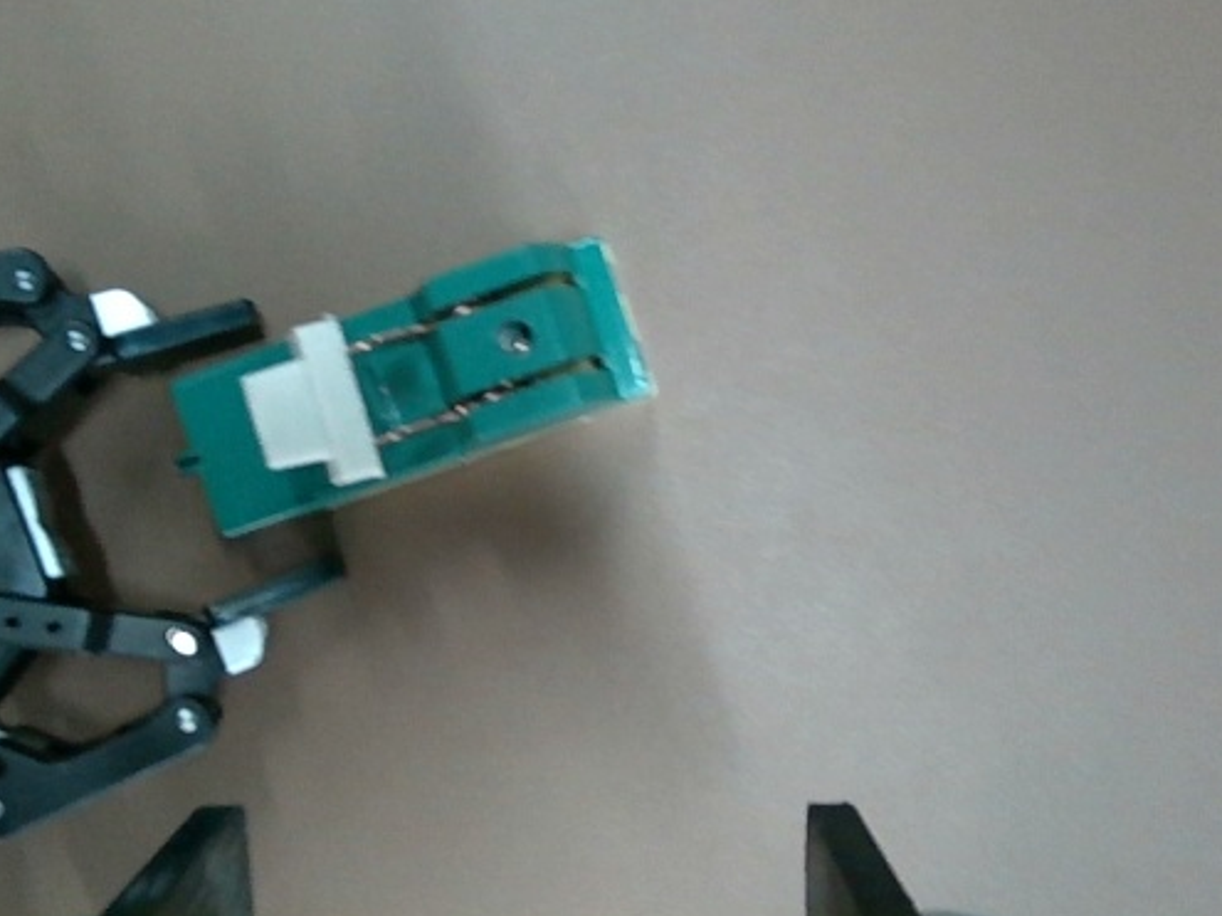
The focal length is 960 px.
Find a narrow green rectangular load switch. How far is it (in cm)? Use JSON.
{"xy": [512, 346], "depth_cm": 23.1}
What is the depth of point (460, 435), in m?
0.240
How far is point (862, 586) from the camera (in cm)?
27.8
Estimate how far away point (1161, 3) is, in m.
0.269
